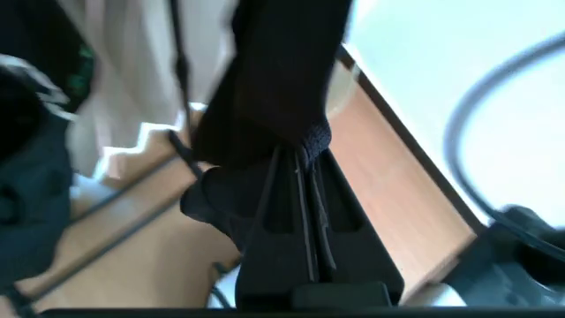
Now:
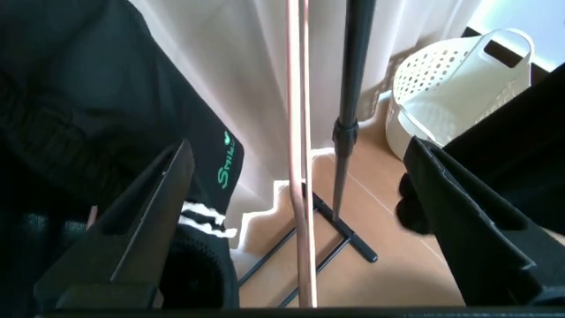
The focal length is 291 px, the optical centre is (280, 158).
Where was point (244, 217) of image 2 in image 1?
[107, 151]
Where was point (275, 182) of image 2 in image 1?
[145, 123]
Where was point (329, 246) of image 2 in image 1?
[184, 189]
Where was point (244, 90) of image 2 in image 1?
[114, 18]
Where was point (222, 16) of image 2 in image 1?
out of view
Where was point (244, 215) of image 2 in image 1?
[107, 149]
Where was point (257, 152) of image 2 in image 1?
[125, 85]
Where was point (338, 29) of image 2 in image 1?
out of view
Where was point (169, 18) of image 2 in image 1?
out of view
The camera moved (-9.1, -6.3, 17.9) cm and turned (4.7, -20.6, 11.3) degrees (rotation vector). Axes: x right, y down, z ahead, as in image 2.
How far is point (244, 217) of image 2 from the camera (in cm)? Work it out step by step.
Match in image 1: (107, 151)
Lens distortion: small
Corrected for the turn = (107, 151) rotated by (-4.7, 20.6, -11.3) degrees = (231, 195)
Parallax in y = 195 − 217 = -22 px
Pixels from centre = 195 − 158 = 37 px
Depth = (focal length × move down − pixels from centre × move ahead) / parallax = (291 × (-6.3) − 37 × 17.9) / (-22) = (-1833.3 − 662.3) / (-22) = -2495.6 / (-22) = 113.4 cm
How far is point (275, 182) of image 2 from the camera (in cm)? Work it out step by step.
Match in image 1: (145, 123)
Lens distortion: small
Corrected for the turn = (145, 123) rotated by (-4.7, 20.6, -11.3) degrees = (256, 164)
Parallax in x = 256 − 275 = -19 px
Pixels from centre = 256 − 280 = -24 px
Depth = (focal length × move right − pixels from centre × move ahead) / parallax = (291 × (-9.1) − (-24) × 17.9) / (-19) = (-2648.1 − (-429.6)) / (-19) = -2218.5 / (-19) = 116.8 cm
